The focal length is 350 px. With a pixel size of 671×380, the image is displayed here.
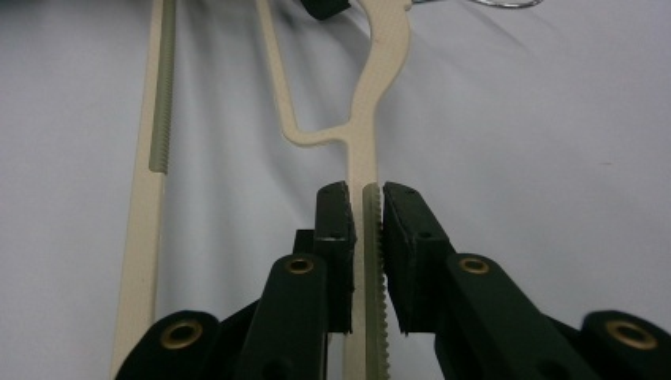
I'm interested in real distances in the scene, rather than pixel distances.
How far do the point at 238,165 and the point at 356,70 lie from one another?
86 mm

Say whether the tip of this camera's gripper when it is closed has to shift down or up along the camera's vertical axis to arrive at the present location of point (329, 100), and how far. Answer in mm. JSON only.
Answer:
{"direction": "up", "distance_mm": 54}

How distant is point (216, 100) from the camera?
0.600 ft

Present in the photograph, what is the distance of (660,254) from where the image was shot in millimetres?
147

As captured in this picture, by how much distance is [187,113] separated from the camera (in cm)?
17.9

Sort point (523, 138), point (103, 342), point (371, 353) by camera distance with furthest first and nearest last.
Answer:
point (523, 138) > point (103, 342) > point (371, 353)

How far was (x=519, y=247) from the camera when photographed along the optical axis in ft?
0.483

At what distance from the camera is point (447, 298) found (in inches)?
2.64

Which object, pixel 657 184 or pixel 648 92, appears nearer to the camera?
pixel 657 184

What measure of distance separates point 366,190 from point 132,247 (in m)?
0.066

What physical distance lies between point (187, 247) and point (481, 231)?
12.7 cm

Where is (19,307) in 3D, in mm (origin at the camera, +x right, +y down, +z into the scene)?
(-123, 46, 133)

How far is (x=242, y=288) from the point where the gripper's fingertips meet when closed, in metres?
0.062

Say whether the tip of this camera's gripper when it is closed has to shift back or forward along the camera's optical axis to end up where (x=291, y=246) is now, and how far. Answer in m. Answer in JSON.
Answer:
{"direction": "forward", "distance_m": 0.033}

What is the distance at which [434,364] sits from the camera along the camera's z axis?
0.114 meters

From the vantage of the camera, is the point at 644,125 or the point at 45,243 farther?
the point at 644,125

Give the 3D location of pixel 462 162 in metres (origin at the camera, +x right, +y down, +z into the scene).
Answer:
(0.062, -0.013, 0.167)

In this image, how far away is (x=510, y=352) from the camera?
4.8 centimetres

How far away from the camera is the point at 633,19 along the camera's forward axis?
0.717 ft

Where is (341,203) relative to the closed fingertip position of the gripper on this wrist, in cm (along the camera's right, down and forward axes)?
(-0.7, -0.3, -2.4)

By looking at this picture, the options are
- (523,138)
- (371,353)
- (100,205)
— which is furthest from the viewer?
(523,138)

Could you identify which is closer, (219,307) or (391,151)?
(219,307)

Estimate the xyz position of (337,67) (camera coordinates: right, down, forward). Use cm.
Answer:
(0.2, -6.9, 19.5)

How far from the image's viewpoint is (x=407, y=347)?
4.50 inches

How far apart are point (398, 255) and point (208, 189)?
10.9 centimetres

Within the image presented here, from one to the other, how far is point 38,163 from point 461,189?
0.201 m

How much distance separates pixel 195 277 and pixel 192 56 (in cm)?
13.0
